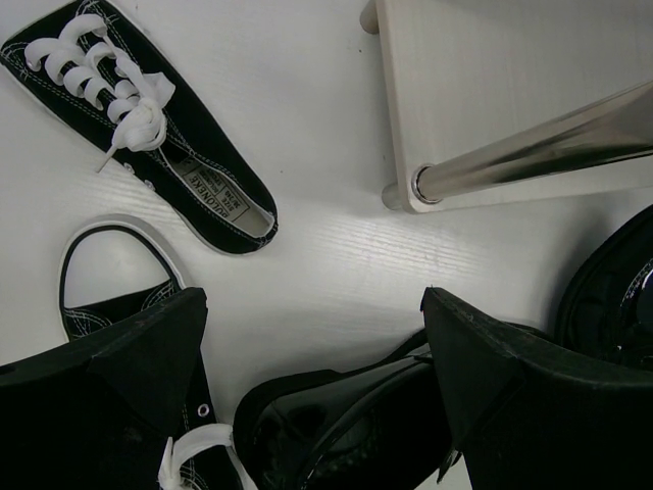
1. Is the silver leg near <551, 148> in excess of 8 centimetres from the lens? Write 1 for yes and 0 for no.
1
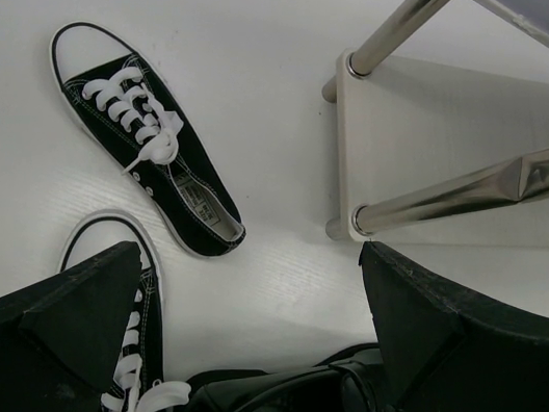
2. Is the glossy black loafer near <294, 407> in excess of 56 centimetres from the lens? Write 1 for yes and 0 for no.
0
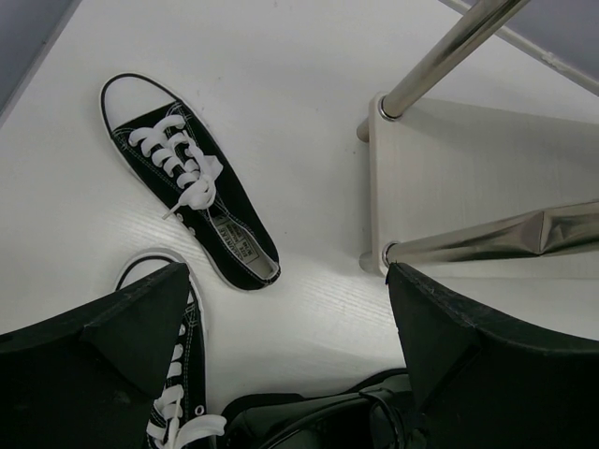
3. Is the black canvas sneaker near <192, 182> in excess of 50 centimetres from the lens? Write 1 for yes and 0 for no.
0
